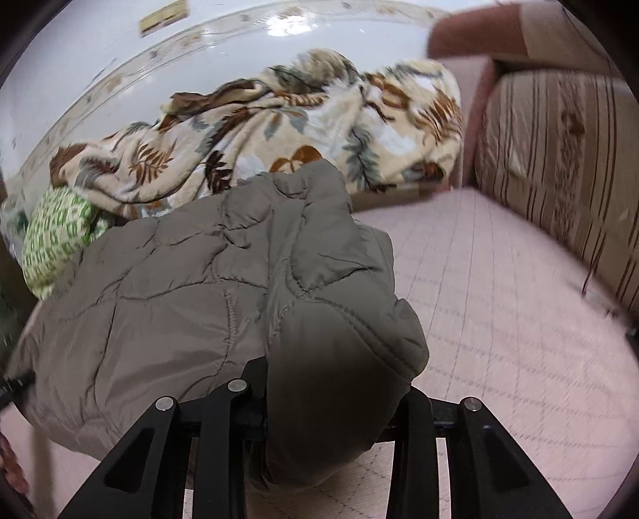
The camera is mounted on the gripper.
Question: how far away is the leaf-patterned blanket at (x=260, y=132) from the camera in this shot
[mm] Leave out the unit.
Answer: 393

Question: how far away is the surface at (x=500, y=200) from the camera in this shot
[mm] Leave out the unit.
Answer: 398

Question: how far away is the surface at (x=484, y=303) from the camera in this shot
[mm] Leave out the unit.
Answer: 228

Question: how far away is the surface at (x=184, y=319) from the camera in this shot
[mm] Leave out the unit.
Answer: 157

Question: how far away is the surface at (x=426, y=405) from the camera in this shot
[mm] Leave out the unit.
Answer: 67

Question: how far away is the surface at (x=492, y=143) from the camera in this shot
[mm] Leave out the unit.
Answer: 365

